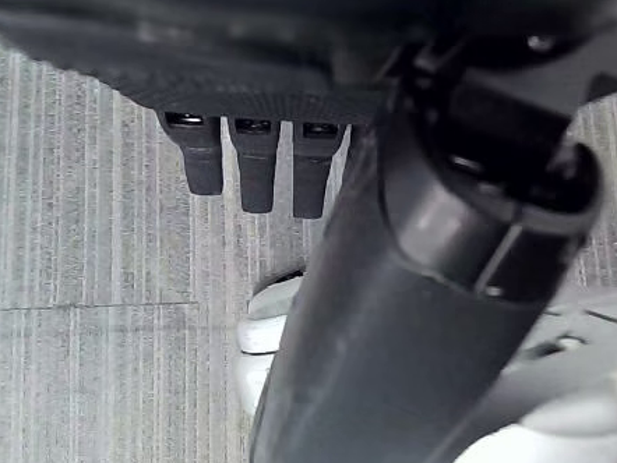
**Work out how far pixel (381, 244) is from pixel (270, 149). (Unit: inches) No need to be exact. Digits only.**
3

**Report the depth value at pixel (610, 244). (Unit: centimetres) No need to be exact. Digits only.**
62

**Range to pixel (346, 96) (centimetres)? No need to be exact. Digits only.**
6

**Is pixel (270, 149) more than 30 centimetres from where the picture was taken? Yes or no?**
no

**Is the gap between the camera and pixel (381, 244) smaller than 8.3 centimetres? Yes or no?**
yes

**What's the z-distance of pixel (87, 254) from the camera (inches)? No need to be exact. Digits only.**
25

